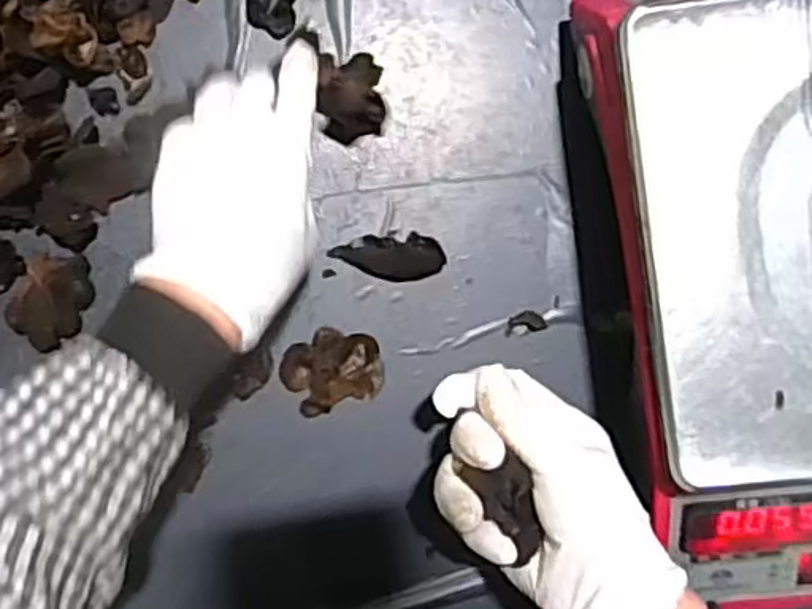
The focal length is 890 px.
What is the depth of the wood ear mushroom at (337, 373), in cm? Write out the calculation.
Opposite edges: (278, 373), (384, 373)
Actual size ≈ 6.1 cm
Size in pixels = 384 - 278 = 106 px
Depth = focal length · actual size / size in pixels = 890 · 6.1 / 106 = 51.2 cm
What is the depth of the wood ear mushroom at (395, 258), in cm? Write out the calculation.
Opposite edges: (330, 257), (446, 253)
Actual size ≈ 6.7 cm
Size in pixels = √((446 - 330)² + (257 - 253)²) = 116 px
Depth = focal length · actual size / size in pixels = 890 · 6.7 / 116 = 51.4 cm
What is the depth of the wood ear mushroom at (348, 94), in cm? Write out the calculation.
Opposite edges: (353, 55), (352, 146)
Actual size ≈ 5.1 cm
Size in pixels = √((353 - 352)² + (146 - 55)²) = 91 px
Depth = focal length · actual size / size in pixels = 890 · 5.1 / 91 = 49.9 cm
